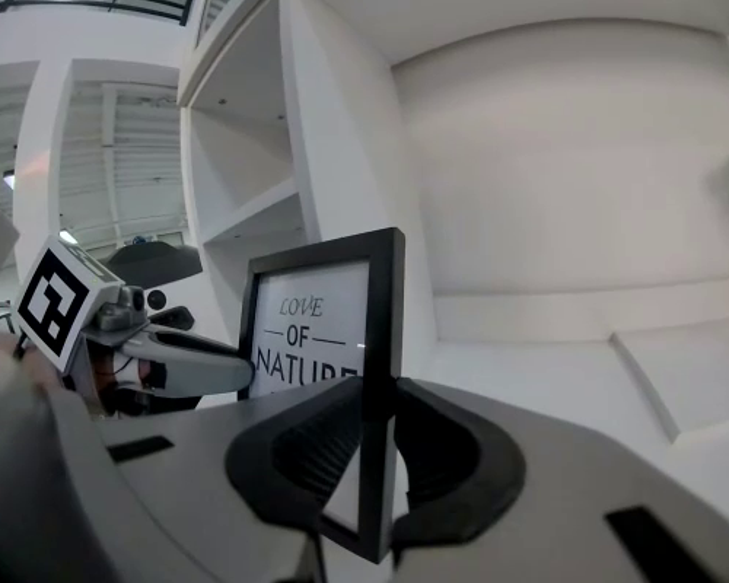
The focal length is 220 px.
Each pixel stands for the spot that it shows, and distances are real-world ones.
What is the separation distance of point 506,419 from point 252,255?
1.365 feet

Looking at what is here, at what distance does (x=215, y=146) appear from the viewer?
0.300 m

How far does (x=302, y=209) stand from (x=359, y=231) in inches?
2.22

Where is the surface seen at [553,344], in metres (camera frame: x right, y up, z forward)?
(0.283, -0.086, 0.264)

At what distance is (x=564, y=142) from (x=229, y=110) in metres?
0.554

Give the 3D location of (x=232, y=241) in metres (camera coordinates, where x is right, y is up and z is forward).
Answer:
(-0.224, 0.082, 0.340)

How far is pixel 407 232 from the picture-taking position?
0.918 ft

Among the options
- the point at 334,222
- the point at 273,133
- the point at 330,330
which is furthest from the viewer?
the point at 273,133

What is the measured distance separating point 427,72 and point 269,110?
0.303 m

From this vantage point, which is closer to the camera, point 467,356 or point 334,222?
point 334,222

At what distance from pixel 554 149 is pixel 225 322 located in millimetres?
575

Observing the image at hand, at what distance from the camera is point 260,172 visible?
1.248ft

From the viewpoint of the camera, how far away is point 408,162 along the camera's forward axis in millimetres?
295

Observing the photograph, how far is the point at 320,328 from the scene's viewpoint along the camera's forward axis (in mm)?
133

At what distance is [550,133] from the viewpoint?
0.202 m

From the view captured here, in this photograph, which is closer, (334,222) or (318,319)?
(318,319)

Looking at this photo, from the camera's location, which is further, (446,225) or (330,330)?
(446,225)

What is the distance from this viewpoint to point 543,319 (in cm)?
27.1

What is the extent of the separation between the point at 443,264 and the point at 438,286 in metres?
0.040

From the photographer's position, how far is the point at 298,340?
141mm

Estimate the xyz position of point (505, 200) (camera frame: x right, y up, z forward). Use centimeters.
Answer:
(20.8, 13.3, 27.2)

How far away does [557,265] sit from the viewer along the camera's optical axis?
253mm

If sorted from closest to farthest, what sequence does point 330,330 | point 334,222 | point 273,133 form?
1. point 330,330
2. point 334,222
3. point 273,133
